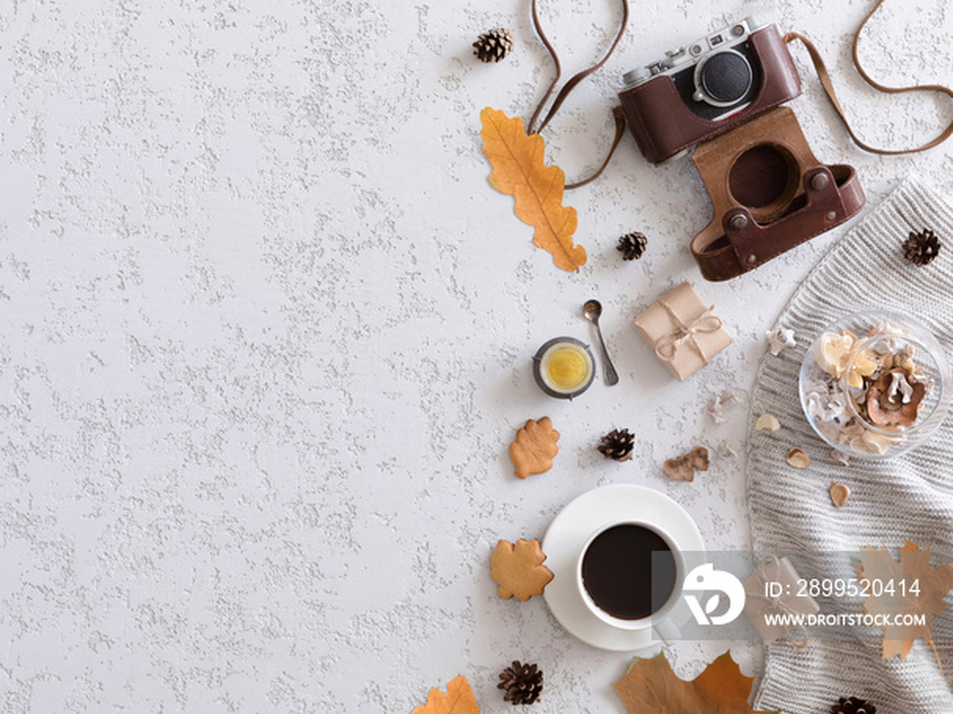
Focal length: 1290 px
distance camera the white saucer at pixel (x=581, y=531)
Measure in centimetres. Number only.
104
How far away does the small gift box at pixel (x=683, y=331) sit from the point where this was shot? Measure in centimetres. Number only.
105
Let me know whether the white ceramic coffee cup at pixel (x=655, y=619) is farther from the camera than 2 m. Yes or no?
No.
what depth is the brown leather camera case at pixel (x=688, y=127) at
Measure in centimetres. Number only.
101
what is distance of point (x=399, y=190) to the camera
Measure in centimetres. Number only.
105
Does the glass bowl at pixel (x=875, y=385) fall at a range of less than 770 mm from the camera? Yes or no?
No.
